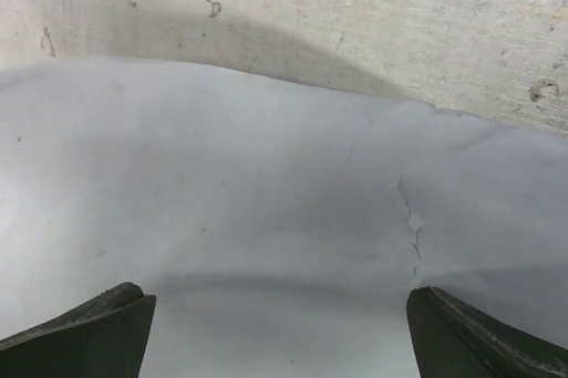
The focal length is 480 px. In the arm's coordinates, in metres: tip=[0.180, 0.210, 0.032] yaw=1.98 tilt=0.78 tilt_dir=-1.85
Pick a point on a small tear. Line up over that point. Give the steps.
Small tear: pixel (410, 219)
Where the gripper would land: (323, 264)
Error right in the image ≈ 0.028 m
Error up in the image ≈ 0.023 m
Image right, in the arm's axes = (cos(yaw), sin(yaw)) = (cos(1.98), sin(1.98)) = (-0.398, 0.917)
Image up, in the arm's axes = (-sin(yaw), cos(yaw)) = (-0.917, -0.398)
Move = error right × image right + error up × image up = 0.028 × (-0.398, 0.917) + 0.023 × (-0.917, -0.398) = (-0.032, 0.017) m
Goal = tip + move = (0.180, 0.210) + (-0.032, 0.017) = (0.148, 0.227) m
Length of the move = √((-0.032)² + 0.017²) = 0.036 m
Lined up before moving (within 0.02 m)? 0.036 ≥ 0.02, so no
